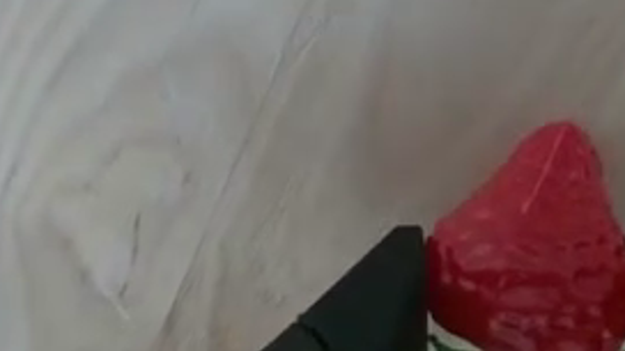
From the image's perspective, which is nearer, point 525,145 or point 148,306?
point 525,145

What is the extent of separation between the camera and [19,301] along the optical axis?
14.5 cm

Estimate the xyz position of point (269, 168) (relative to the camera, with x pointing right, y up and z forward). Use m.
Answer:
(-0.006, 0.001, 0.125)

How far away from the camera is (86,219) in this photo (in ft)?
0.45

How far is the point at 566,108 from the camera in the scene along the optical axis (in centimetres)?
10.9

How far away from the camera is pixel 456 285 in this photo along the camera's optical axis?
9.6 centimetres

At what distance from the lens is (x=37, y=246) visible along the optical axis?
14.1cm

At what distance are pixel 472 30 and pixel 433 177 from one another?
2.4cm

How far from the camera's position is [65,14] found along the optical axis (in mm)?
127

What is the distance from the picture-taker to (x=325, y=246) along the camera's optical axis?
0.415 feet

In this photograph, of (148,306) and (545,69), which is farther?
(148,306)

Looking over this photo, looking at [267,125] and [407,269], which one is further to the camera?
[267,125]

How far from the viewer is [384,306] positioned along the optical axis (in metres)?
0.08

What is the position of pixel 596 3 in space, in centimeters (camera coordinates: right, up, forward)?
(4.2, 2.6, 10.4)

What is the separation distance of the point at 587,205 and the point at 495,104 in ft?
0.08

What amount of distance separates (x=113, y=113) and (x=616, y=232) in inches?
3.22

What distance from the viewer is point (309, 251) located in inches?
5.02

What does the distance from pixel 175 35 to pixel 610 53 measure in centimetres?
6.7

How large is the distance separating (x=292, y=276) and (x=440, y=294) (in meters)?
0.04

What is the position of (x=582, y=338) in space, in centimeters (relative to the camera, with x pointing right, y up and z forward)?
(3.4, -2.1, 9.1)

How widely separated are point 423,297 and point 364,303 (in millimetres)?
12
